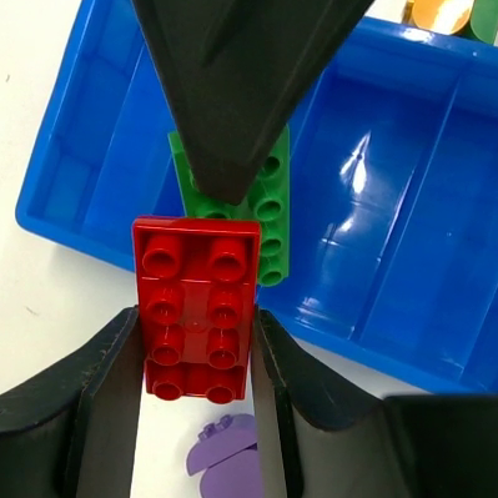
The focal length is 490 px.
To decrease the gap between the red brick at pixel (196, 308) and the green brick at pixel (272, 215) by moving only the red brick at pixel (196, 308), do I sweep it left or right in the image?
right

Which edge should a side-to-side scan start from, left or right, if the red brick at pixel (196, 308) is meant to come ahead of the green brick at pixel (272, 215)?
left

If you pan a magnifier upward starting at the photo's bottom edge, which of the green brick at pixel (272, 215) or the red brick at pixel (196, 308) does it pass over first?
the red brick

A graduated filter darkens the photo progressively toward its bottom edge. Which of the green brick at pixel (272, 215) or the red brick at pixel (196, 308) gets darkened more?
the red brick

